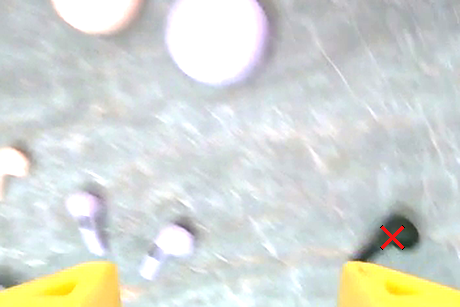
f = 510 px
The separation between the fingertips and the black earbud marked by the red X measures 15 centimetres.
